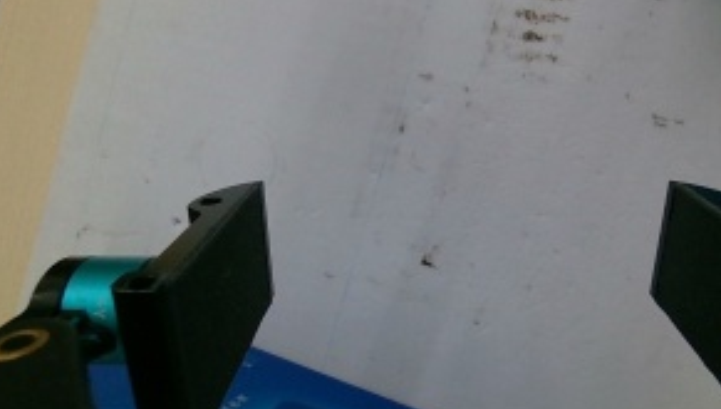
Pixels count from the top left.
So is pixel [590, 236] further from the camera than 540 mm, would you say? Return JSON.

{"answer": false}

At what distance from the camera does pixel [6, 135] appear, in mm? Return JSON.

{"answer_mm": 393}

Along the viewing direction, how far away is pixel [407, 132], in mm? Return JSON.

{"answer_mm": 299}

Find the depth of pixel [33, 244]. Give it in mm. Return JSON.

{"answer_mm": 384}

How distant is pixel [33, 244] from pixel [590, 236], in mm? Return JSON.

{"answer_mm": 359}

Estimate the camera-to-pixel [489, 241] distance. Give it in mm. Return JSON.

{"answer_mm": 287}

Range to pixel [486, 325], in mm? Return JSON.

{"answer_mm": 288}

